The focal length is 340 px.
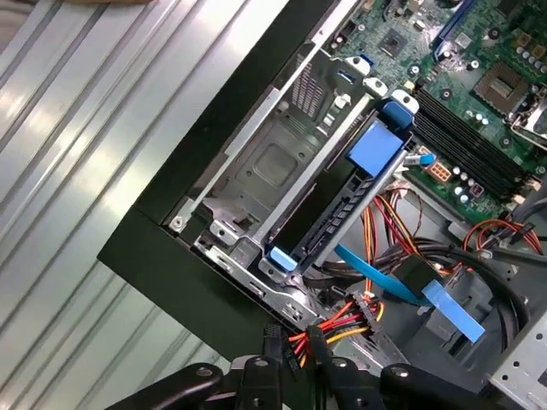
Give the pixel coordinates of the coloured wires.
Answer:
(342, 328)

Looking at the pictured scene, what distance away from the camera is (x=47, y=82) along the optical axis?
35.3cm

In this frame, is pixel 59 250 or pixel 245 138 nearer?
pixel 245 138

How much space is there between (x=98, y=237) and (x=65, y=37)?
0.213m

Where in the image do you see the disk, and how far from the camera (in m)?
[338,218], 0.203 m

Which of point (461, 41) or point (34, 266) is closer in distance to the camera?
point (461, 41)

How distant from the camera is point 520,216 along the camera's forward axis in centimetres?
32.1

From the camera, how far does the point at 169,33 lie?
1.146 ft

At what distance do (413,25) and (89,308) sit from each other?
442mm

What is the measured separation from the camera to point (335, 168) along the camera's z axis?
0.197 m

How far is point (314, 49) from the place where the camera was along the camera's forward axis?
0.181 metres

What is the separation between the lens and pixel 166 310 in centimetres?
18.2

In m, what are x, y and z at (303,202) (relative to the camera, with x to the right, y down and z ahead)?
(0.018, -0.004, 0.198)

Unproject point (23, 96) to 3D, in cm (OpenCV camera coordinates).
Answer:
(-26.4, -12.0, 35.3)

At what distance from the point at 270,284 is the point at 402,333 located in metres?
0.224

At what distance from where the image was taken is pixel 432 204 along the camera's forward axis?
0.339m

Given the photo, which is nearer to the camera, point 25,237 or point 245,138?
point 245,138

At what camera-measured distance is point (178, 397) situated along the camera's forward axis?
8.7 cm

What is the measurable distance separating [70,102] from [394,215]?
343mm
